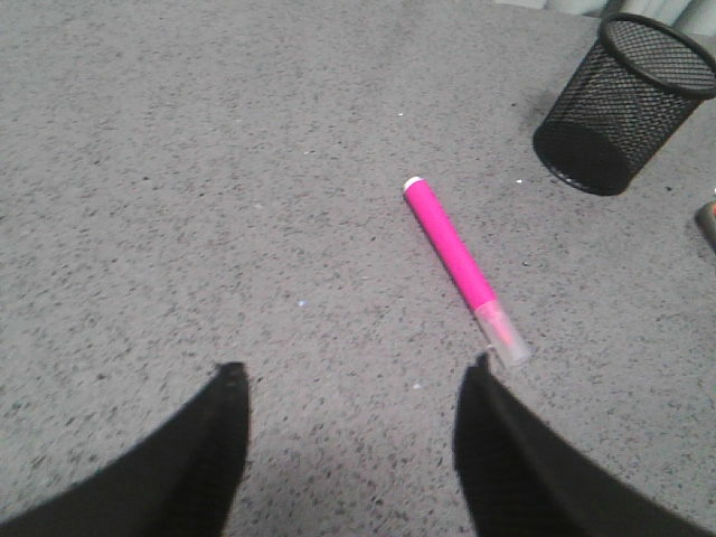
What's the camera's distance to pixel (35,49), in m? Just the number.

0.350

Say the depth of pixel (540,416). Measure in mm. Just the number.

282

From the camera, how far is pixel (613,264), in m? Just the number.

0.367

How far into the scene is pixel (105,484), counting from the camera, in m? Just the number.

0.069

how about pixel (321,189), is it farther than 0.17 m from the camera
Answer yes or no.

yes

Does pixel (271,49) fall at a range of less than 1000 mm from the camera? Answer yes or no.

yes

